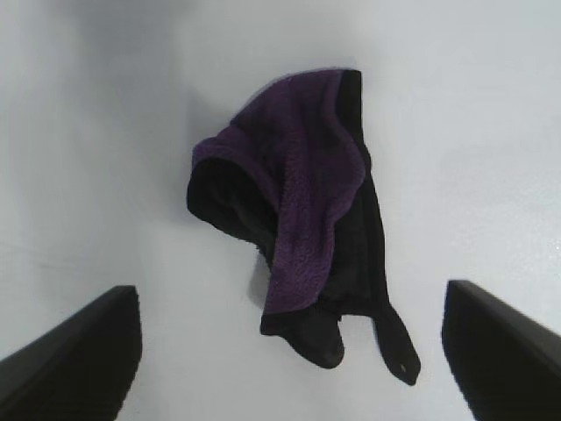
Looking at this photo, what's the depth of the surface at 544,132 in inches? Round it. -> 8
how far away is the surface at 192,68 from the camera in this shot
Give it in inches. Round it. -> 9
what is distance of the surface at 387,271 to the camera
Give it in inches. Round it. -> 9
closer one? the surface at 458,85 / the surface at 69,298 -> surface at 458,85
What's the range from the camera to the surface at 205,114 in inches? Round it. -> 9
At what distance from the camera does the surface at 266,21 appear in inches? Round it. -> 9
